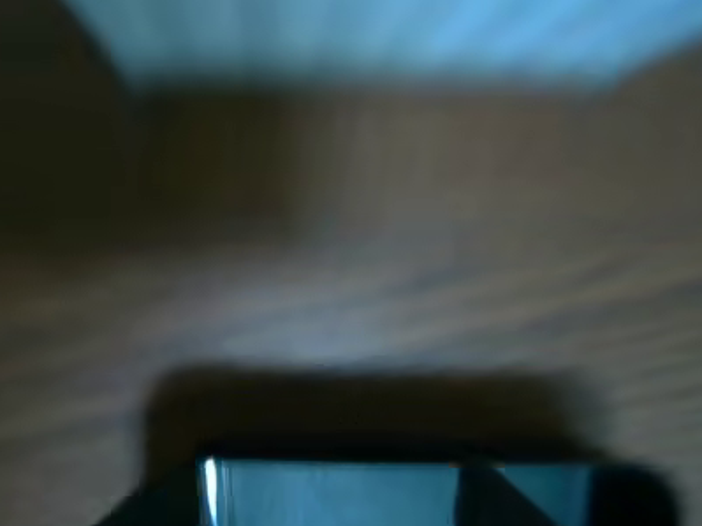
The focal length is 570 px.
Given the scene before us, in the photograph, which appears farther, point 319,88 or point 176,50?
point 319,88

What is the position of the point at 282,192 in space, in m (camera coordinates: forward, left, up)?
(0.226, 0.027, 0.028)

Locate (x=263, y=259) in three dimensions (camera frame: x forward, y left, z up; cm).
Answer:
(22.4, 3.5, 0.1)

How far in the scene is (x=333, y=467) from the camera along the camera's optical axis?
0.23 meters

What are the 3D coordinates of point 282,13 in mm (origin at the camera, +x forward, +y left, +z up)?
(165, 20, 72)

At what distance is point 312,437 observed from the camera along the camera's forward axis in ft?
0.74

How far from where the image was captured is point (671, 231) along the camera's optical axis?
25.6 cm

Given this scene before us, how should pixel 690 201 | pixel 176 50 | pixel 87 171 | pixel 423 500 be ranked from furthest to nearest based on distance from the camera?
pixel 690 201 → pixel 423 500 → pixel 87 171 → pixel 176 50

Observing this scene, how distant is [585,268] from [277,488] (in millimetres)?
158

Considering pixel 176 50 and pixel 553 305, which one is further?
pixel 553 305

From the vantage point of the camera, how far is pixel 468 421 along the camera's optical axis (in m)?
0.24

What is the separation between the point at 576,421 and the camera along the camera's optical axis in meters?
0.25

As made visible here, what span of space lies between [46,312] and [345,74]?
14.6 centimetres

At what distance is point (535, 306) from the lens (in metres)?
0.24

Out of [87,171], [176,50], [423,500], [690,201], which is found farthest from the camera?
[690,201]

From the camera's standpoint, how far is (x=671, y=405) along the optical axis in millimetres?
256

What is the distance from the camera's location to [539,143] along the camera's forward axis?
245mm

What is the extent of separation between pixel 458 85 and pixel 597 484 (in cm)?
17.4

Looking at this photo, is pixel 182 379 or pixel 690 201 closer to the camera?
pixel 182 379

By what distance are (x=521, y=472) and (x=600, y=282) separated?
0.09 meters

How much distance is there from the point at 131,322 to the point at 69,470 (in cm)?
6.1

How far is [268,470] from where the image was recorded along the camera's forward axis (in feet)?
0.72

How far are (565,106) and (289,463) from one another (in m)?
0.19
